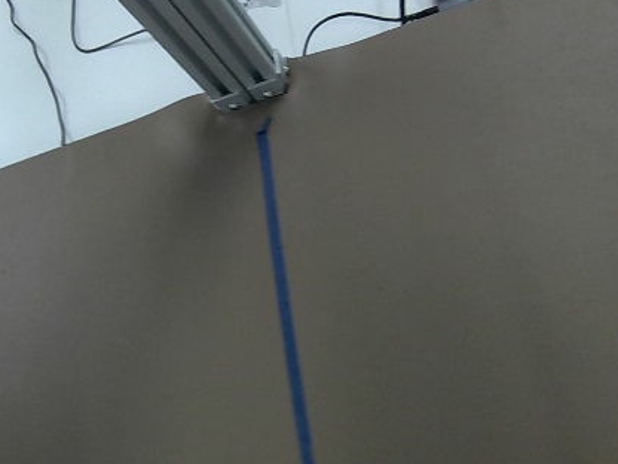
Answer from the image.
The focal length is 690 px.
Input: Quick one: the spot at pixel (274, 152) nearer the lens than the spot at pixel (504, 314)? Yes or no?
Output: no
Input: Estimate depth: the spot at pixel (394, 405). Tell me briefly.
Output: About 46.7 centimetres.
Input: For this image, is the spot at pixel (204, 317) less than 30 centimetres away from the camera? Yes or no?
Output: no
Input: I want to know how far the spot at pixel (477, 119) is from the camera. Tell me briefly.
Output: Somewhere near 51.1 centimetres.
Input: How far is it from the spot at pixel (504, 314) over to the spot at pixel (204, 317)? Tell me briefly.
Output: About 22.3 centimetres.
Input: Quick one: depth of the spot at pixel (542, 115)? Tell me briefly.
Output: The camera is 49.5 centimetres from the spot at pixel (542, 115).
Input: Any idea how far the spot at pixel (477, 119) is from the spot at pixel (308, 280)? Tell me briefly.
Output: Roughly 17.2 centimetres.
